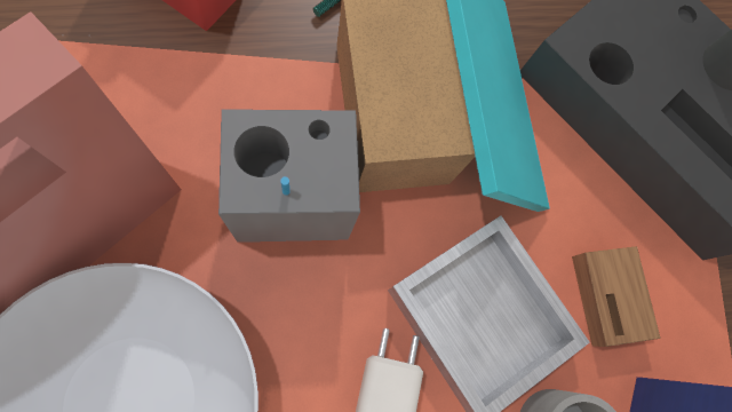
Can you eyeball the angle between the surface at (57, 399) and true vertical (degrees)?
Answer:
~65°
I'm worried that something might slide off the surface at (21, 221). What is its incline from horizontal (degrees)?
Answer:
~90°
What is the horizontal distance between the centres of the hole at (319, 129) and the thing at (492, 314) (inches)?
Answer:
~5.7 in
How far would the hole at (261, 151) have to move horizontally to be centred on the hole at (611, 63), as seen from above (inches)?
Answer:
~9.4 in
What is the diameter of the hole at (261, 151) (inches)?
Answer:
~1.1 in
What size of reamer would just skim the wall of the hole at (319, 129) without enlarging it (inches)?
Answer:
~0.5 in
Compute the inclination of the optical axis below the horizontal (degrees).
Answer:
~74°
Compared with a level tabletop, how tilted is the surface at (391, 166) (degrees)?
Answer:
~89°
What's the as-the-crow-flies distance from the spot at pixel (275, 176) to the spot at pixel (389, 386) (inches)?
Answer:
~5.4 in
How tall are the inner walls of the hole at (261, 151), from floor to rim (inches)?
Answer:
~1.6 in
